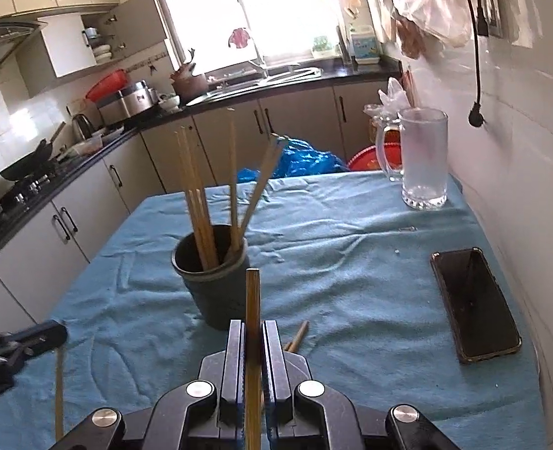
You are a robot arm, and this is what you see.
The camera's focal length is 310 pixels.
Query: How far does the black phone @ (475,304) lie from the point of view of this shot? A rough figure will do.
Result: 28 centimetres
Query: What is the direct line distance between the black phone @ (475,304) and pixel (126,261)? A rough figure will do.
Result: 55 centimetres
Query: quick q: pixel (162,377) under 44 centimetres from the cam? True or false?
Result: true
Query: From pixel (286,93), how far is pixel (273,234)? A rough figure will do.
Result: 110 centimetres
Query: Checking: how far is pixel (16,347) from my camera right now? A rough figure will do.
Result: 13 centimetres
Query: Determine the distance from pixel (16,347) to pixel (162,377). A rough figure will do.
Result: 19 centimetres
Query: Depth check: which is nearer the camera, pixel (66,114) or pixel (273,234)?
Result: pixel (273,234)
Query: What's the straight distance from pixel (66,114) over to pixel (163,41)? A rough figure will do.
Result: 83 centimetres
